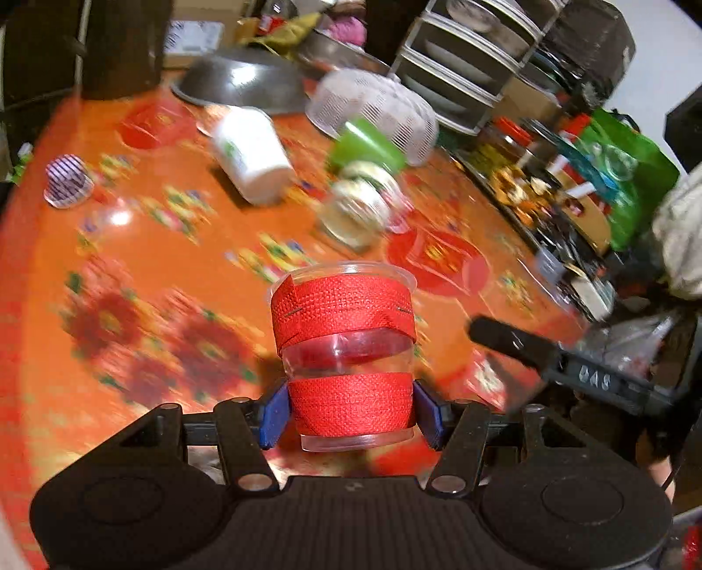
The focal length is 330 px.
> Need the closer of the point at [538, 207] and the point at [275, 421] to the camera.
The point at [275, 421].
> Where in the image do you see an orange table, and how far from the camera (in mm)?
[154, 263], 227 millimetres
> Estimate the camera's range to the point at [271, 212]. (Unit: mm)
311 millimetres.
